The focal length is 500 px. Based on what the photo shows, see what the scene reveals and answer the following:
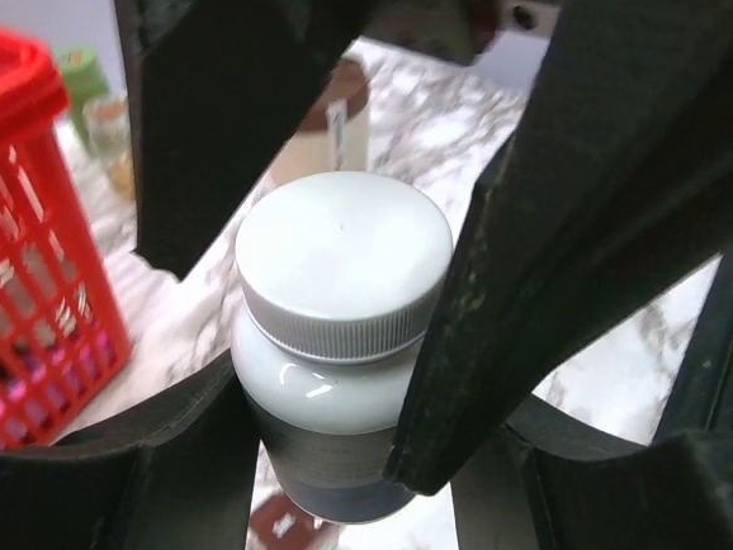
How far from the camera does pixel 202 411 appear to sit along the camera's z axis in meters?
0.091

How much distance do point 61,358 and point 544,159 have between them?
35.3 centimetres

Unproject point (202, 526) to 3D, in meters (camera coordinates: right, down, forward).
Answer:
(-0.030, 0.046, 0.091)

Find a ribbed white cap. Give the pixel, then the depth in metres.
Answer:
[341, 259], 0.085 metres

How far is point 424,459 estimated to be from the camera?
7.2 centimetres

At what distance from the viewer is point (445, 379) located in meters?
0.065

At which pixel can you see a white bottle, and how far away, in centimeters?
(335,394), 9.1 centimeters

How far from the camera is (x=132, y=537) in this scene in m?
0.066

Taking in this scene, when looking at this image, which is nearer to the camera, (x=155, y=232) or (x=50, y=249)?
(x=155, y=232)

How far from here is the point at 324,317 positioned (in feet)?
0.256

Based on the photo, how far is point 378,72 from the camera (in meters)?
0.703

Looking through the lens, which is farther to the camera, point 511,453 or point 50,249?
point 50,249

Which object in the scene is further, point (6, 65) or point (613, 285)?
point (6, 65)

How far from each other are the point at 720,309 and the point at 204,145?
494mm

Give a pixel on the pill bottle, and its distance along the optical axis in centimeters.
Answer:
[310, 394], 9.2 centimeters

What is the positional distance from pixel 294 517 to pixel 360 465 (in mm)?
231

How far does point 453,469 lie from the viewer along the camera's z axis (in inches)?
2.97

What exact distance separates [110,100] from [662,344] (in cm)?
54.1

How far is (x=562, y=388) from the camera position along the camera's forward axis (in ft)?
1.277

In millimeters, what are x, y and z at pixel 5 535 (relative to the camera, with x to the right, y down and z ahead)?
(-35, 25, 48)
